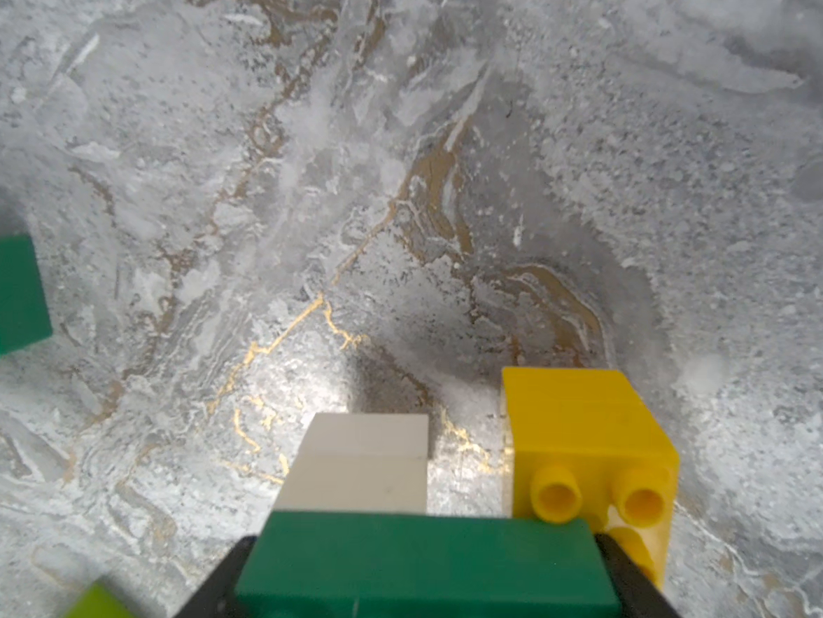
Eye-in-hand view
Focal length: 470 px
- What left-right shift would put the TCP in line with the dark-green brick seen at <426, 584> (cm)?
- left: 0.1cm
